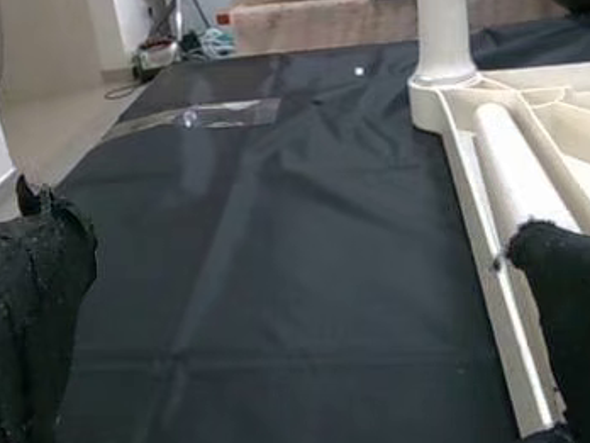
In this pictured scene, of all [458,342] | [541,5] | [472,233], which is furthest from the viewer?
[541,5]

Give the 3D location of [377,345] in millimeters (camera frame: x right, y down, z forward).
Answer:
(35, 52, 303)

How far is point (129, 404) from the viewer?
0.284 m

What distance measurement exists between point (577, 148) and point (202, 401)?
283 mm

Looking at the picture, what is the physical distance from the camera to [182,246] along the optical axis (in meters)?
0.396

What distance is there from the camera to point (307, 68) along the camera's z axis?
70.7 cm

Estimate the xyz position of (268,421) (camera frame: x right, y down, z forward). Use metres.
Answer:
(-0.010, 0.075, 0.268)

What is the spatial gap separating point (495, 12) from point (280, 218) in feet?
2.556

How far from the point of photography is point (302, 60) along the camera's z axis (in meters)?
0.749

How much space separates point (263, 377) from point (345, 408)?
0.125ft

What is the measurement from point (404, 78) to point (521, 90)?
0.175m

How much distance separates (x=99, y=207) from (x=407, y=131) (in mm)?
230

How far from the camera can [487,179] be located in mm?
384

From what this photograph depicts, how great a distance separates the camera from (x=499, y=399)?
0.268 metres

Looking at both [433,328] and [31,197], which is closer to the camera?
[31,197]

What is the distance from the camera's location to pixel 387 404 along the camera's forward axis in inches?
10.68

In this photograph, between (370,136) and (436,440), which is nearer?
(436,440)

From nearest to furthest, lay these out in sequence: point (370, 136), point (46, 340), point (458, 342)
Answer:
point (46, 340) < point (458, 342) < point (370, 136)

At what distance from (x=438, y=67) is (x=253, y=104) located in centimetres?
17.8

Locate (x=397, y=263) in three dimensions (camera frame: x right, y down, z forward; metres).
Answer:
(0.052, 0.021, 0.358)

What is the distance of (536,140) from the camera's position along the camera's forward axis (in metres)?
0.403

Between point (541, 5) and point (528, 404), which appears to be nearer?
point (528, 404)

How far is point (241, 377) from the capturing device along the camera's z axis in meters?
0.293
